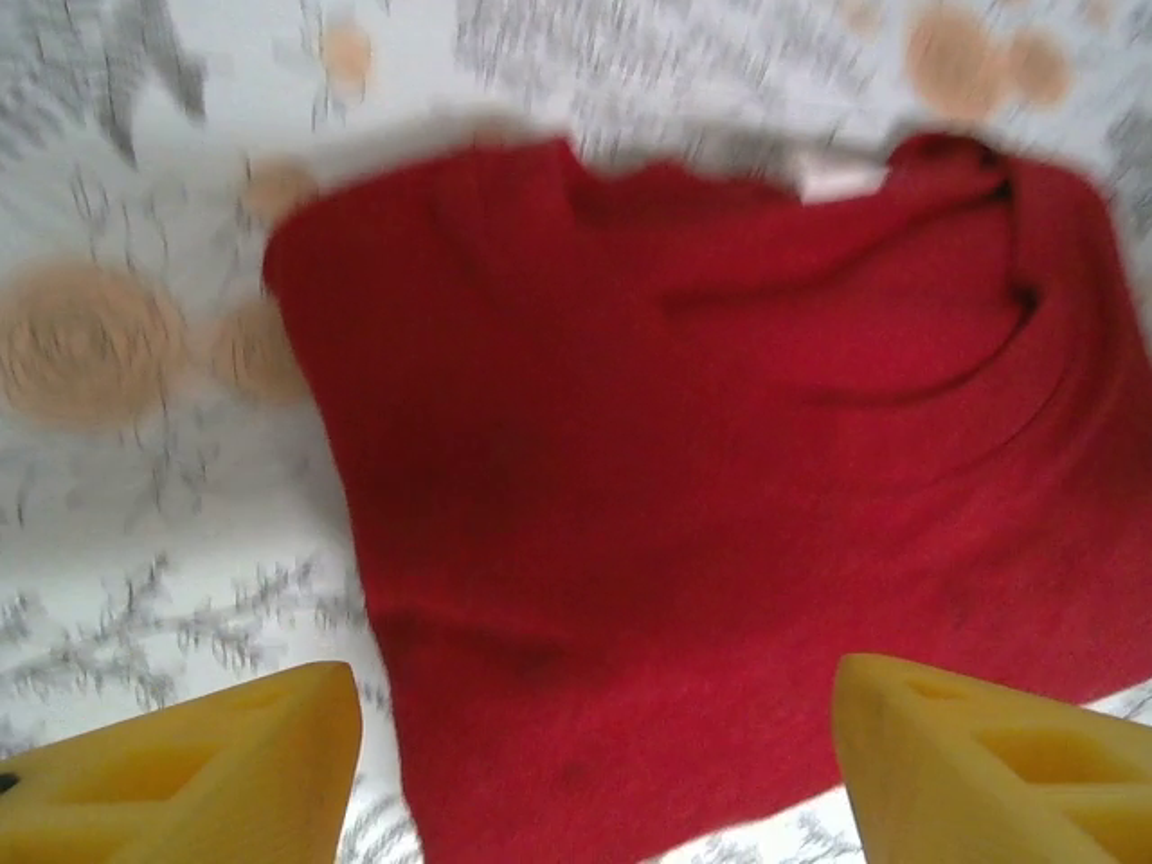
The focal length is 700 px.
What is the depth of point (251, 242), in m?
0.172
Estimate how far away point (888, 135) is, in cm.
24.1
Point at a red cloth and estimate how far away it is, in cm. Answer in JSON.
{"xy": [686, 440], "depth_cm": 15.4}
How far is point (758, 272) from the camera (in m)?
0.171
